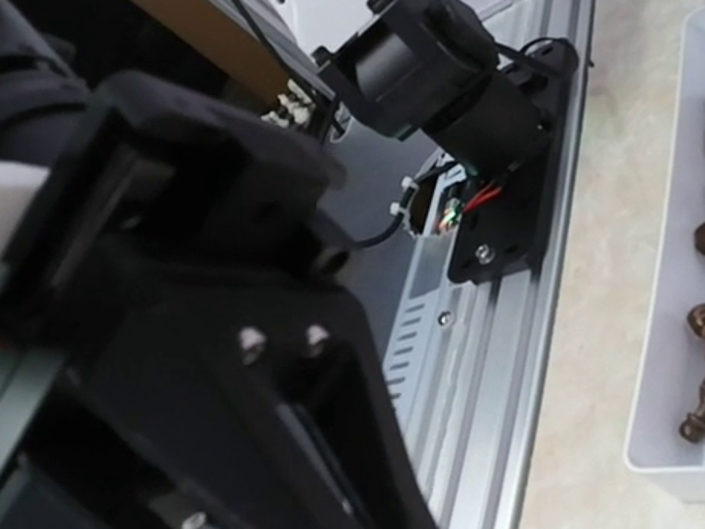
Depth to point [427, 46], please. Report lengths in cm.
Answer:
41.6 cm
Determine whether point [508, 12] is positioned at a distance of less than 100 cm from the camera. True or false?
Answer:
true
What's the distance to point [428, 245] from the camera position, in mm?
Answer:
543 mm
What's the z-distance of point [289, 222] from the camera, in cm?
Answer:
14.8 cm
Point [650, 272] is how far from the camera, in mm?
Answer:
376 mm
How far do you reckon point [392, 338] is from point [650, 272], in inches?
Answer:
7.5 in
